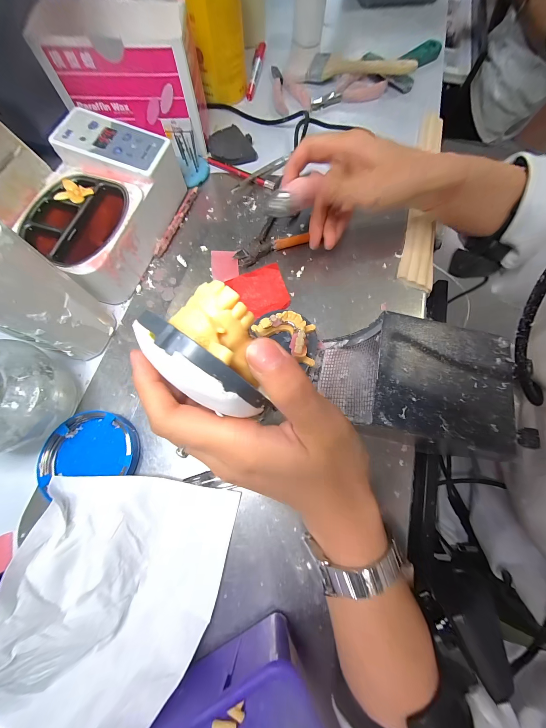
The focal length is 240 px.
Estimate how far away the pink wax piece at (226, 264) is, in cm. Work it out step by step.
Edge pixels: (224, 251), (224, 282)
True size parallel to the image plane ≈ 3.7 cm
Size in the image = 282 - 251 = 31 px
Depth = focal length * true size / size in the image = 240 * 3.7 / 31 = 28.6 cm
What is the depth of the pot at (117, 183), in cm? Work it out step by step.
Edge pixels: (163, 137), (86, 291)
True size parallel to the image plane ≈ 19.0 cm
Size in the image = sqrt((163 - 86)^2 + (291 - 137)^2) = 172 px
Depth = focal length * true size / size in the image = 240 * 19.0 / 172 = 26.5 cm
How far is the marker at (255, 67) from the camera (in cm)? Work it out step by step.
Edge pixels: (262, 41), (249, 101)
True size parallel to the image plane ≈ 10.1 cm
Size in the image = sqrt((262 - 249)^2 + (101 - 41)^2) = 61 px
Depth = focal length * true size / size in the image = 240 * 10.1 / 61 = 39.7 cm
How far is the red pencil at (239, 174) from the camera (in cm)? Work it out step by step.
Edge pixels: (207, 163), (278, 182)
True size parallel to the image plane ≈ 9.9 cm
Size in the image = sqrt((278 - 207)^2 + (182 - 163)^2) = 73 px
Depth = focal length * true size / size in the image = 240 * 9.9 / 73 = 32.5 cm
